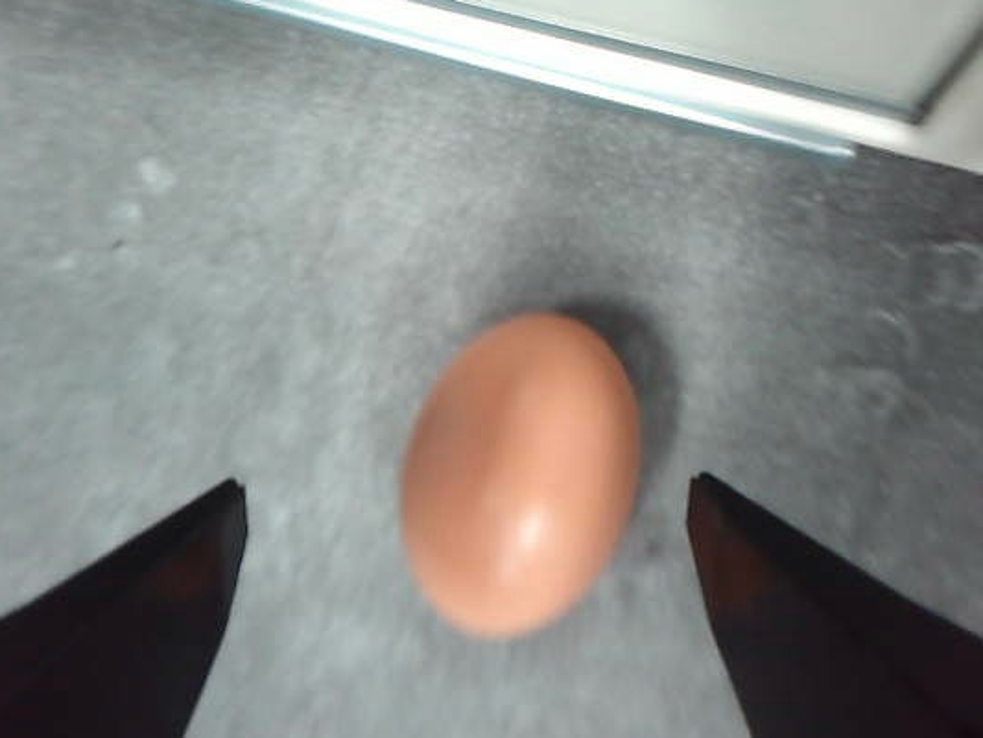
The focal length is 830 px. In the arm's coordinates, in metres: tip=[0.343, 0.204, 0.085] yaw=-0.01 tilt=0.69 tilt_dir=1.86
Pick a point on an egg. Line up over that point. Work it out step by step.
Egg: pixel (522, 471)
Where the gripper would land: (501, 509)
Offset right in the image ≈ 0.004 m
Offset up in the image ≈ 0.007 m
Image right, in the arm's axes = (cos(yaw), sin(yaw)) = (cos(-0.01), sin(-0.01)) = (1.000, -0.010)
Image up, in the arm's axes = (-sin(yaw), cos(yaw)) = (0.010, 1.000)
Move = offset right * image right + offset up * image up = 0.004 * (1.000, -0.010) + 0.007 * (0.010, 1.000) = (0.004, 0.007) m
Goal = tip + move = (0.343, 0.204) + (0.004, 0.007) = (0.347, 0.211) m
Distance to move = sqrt(0.004^2 + 0.007^2) = 0.008 m
Lined up to begin with (within 0.02 m)? 0.008 < 0.02, so yes
